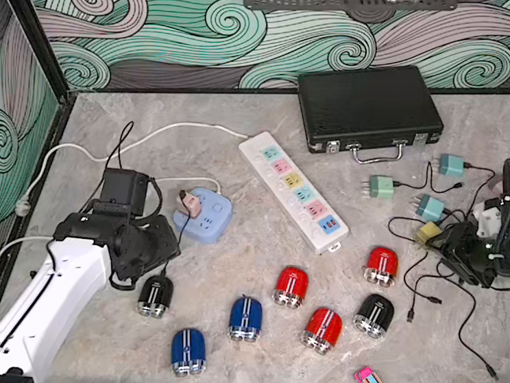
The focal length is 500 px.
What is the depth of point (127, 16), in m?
1.121
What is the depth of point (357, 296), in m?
0.904
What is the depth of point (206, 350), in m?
0.841
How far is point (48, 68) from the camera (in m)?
1.191
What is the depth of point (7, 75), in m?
1.039
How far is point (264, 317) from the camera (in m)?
0.879
